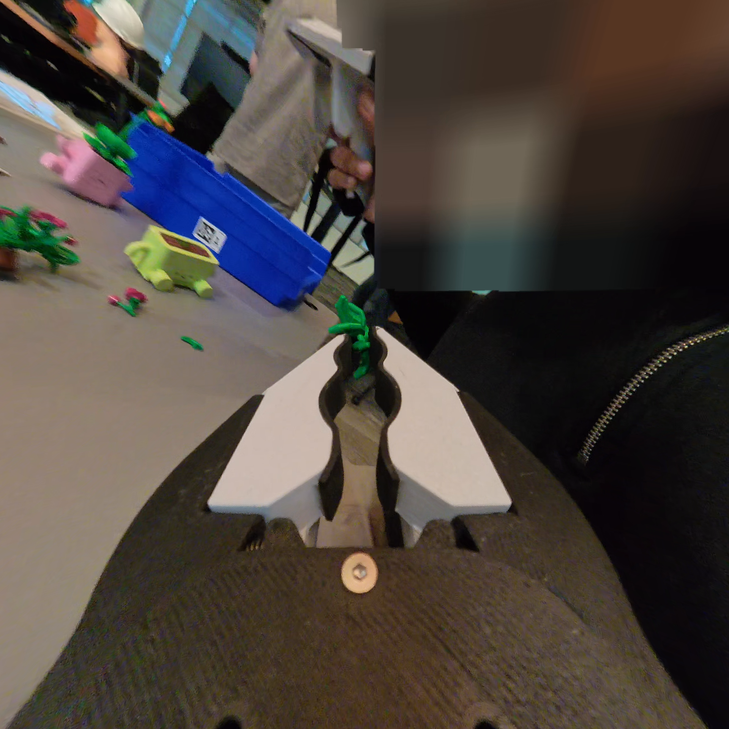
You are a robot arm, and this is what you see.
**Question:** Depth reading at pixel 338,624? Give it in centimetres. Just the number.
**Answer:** 4.5

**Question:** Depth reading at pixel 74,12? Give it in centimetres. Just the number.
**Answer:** 182.0

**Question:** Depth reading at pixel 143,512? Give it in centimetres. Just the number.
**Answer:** 6.2

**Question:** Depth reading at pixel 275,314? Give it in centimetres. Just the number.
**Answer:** 45.2

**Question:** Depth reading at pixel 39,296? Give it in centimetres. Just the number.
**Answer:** 20.2

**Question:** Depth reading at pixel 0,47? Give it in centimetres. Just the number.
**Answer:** 155.9

